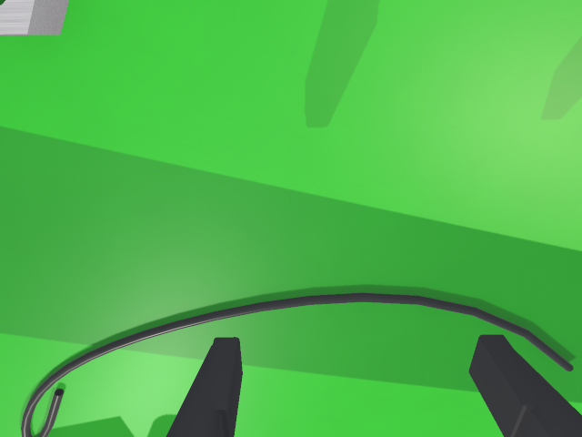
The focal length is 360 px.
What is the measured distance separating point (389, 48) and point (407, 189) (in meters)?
0.052

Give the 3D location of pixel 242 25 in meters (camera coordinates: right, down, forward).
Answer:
(-0.016, -0.061, 0.115)

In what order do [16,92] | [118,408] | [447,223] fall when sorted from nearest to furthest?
[16,92], [447,223], [118,408]

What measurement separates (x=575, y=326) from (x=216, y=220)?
0.179 meters

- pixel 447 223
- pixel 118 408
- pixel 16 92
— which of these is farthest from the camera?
pixel 118 408

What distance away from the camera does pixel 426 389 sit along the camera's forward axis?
0.634 feet

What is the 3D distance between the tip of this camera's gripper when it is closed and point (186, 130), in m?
0.095

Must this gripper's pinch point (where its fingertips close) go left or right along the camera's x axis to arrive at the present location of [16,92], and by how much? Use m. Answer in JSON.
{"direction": "left", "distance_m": 0.113}

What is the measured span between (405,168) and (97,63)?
0.373ft

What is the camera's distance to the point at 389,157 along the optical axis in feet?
0.445

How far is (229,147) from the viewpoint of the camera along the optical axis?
0.133 m

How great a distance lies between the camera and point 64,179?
5.37 inches

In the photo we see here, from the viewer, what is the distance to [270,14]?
114mm

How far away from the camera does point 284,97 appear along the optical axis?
0.411 feet

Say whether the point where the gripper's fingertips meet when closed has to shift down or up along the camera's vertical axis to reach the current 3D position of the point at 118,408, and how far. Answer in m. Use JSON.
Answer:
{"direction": "down", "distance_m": 0.061}

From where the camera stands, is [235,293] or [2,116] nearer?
[2,116]

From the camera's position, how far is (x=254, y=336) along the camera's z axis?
17.4 centimetres

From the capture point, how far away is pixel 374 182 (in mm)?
140

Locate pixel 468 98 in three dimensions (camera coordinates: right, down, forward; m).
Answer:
(0.063, -0.042, 0.127)

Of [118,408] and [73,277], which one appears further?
[118,408]

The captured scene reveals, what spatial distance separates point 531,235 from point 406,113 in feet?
0.259

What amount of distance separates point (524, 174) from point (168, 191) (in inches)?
5.44

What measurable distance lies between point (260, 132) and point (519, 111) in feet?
0.306

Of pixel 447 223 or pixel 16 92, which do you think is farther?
pixel 447 223

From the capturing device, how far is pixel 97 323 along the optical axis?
168 mm

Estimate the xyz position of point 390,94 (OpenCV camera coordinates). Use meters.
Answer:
(0.035, -0.043, 0.126)

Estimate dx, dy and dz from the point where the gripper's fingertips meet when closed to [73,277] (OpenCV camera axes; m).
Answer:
(-0.114, -0.016, 0.047)
